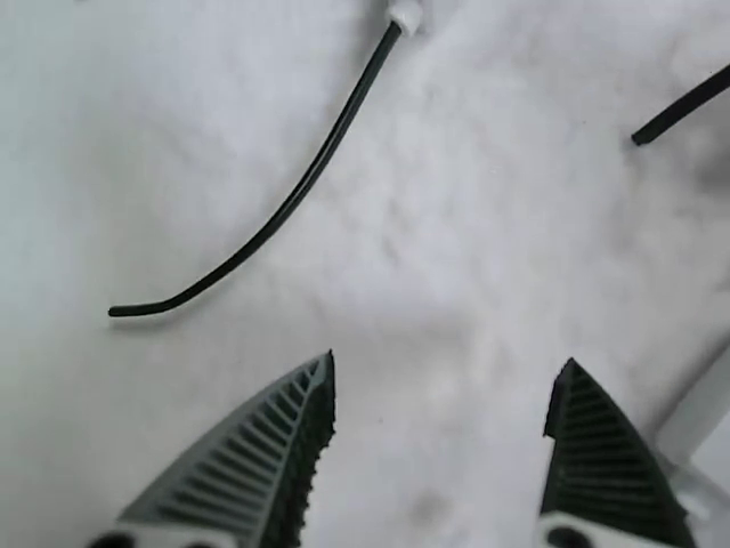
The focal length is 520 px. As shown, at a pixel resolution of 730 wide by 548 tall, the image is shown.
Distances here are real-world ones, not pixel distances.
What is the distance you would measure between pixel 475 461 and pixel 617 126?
9.7 cm

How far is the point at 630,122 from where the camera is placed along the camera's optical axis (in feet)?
0.45

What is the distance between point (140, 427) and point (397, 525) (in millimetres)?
79

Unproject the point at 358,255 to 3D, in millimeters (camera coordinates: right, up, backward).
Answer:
(2, 4, -146)

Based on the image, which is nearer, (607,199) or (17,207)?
(607,199)

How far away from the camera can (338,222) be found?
0.15 metres

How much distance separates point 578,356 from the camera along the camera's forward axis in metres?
0.14

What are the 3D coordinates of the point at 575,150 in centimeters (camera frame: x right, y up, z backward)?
(5.9, 3.1, -13.9)

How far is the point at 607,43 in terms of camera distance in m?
0.14

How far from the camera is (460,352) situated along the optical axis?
14.1 centimetres

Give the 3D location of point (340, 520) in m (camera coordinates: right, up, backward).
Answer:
(-0.004, -0.070, -0.144)

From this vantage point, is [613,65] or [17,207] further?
[17,207]

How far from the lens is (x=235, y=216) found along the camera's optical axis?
5.98 inches

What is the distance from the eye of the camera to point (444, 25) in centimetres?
14.5

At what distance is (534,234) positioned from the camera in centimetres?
14.0

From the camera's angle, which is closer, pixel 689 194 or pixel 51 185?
pixel 689 194

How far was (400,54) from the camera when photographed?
0.15 meters

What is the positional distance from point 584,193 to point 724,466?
7.6 cm

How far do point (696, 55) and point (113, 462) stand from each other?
0.647ft

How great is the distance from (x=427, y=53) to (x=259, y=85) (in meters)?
0.05

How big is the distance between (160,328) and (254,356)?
3.0cm
